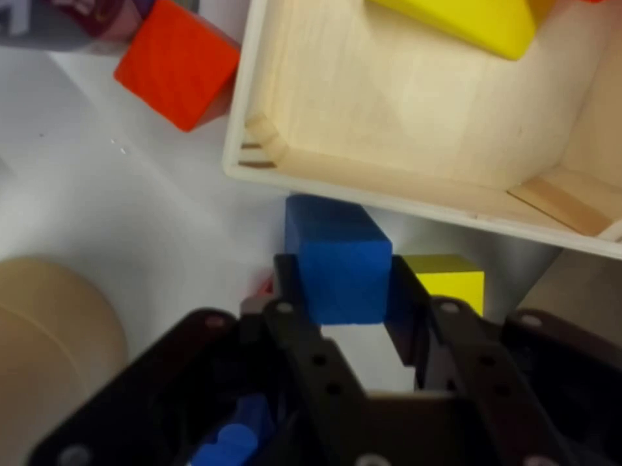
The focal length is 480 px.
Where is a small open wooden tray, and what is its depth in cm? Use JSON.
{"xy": [416, 207], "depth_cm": 14.4}
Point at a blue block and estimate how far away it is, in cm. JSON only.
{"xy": [345, 291], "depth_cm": 15.3}
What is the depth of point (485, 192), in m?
0.182
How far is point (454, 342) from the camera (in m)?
0.105
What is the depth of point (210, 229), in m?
0.213
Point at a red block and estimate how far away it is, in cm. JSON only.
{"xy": [179, 63], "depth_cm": 13.7}
